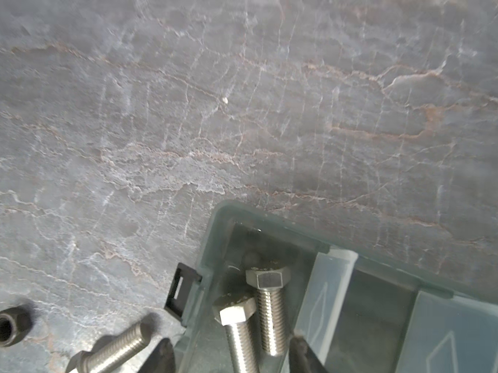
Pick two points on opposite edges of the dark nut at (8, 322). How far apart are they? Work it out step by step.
True span ≈ 2.2 cm
Opposite edges: (4, 310), (15, 343)
Span in the image = √((15 − 4)² + (343 − 310)²) = 35 px
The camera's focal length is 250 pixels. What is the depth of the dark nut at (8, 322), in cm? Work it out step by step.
Depth = focal length × true span ÷ span in the image = 250 × 2.2 ÷ 35 = 15.7 cm
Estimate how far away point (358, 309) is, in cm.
15.4
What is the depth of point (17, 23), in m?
0.20
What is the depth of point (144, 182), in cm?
17.5
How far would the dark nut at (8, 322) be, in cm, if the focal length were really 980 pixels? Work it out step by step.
Depth = focal length × true span ÷ span in the image = 980 × 2.2 ÷ 35 = 61.6 cm
